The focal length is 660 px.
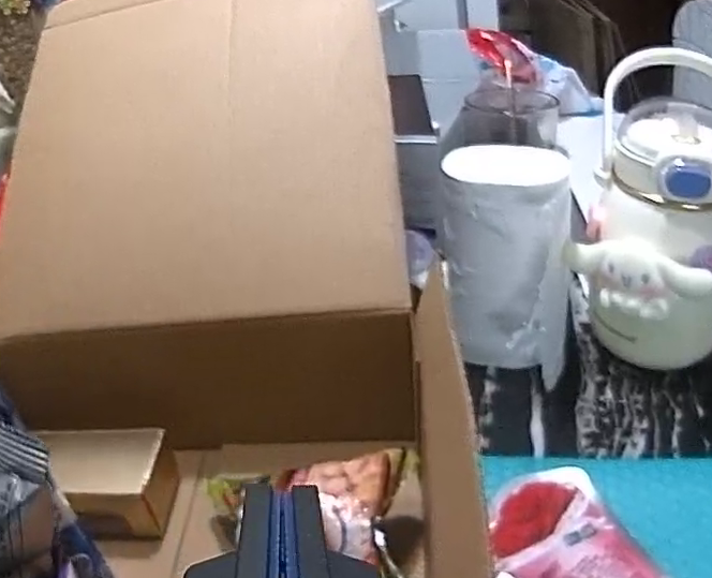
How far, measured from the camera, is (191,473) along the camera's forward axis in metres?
0.340

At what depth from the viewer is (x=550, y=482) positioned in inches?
11.95

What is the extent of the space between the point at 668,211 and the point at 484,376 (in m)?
0.157

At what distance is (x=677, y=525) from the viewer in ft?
0.906

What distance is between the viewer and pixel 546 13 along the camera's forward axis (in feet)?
3.521

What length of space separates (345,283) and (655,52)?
240 millimetres

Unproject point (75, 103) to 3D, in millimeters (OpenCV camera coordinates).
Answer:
(-168, -116, 368)

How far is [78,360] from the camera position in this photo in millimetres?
325

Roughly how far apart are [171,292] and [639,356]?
28.4cm

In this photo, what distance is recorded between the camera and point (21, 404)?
340 mm

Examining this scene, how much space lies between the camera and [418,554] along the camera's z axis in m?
0.284

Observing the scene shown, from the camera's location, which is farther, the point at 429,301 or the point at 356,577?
the point at 429,301

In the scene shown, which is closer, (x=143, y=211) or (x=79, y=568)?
(x=79, y=568)

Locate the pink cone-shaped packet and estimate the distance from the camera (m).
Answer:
(605, 571), 0.260 m

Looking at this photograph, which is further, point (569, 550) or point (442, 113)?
point (442, 113)

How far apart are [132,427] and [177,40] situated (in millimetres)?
233

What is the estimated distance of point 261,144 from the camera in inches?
13.40

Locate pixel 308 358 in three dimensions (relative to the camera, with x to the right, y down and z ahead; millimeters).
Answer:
(-23, 34, 321)
